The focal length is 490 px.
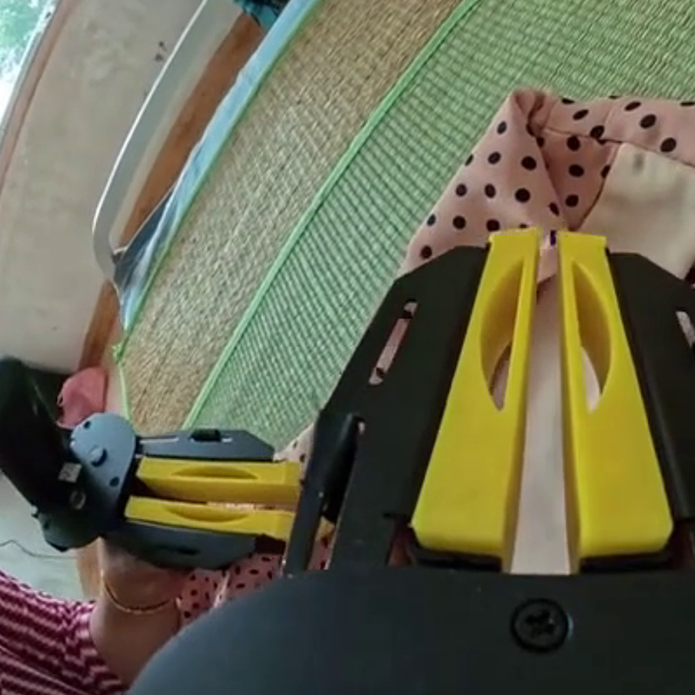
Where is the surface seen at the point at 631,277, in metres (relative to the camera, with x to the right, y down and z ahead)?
(0.058, -0.013, 0.088)

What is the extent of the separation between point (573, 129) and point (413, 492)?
198 mm

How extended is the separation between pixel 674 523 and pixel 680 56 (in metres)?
0.23

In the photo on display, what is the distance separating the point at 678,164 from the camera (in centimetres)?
15.8

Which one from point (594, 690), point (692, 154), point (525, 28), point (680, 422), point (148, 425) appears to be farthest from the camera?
point (148, 425)

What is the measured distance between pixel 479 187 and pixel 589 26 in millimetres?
119

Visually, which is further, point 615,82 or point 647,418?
point 615,82

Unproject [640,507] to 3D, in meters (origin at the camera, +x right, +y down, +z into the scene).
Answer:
(0.039, 0.024, 0.059)

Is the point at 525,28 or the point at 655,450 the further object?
the point at 525,28

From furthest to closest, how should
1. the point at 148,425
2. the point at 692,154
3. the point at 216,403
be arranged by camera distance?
the point at 148,425 > the point at 216,403 > the point at 692,154

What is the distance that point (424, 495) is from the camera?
71mm

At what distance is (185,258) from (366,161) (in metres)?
0.36

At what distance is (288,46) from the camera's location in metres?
0.54

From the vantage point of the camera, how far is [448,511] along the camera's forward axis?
0.07m

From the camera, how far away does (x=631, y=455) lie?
2.54 inches

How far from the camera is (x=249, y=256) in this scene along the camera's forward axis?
49.4 cm

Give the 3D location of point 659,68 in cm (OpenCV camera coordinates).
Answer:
(14.3, -13.4, 17.4)

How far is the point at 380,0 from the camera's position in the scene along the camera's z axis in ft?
1.32

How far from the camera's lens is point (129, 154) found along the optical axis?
70.4 centimetres

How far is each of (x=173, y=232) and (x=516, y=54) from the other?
22.29 inches

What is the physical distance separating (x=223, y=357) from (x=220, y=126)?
34.6 cm

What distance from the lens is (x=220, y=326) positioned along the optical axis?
20.47 inches

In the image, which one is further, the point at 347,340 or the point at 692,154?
the point at 347,340
